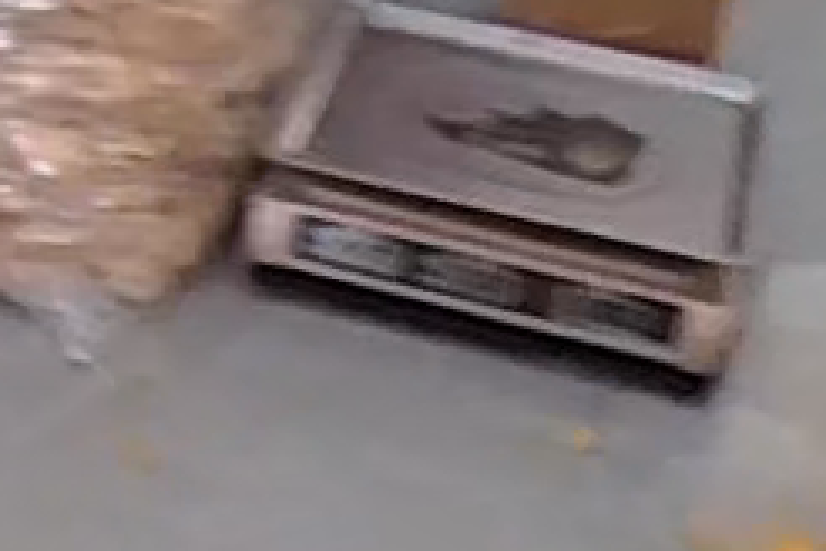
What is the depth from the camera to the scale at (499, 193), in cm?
137.7
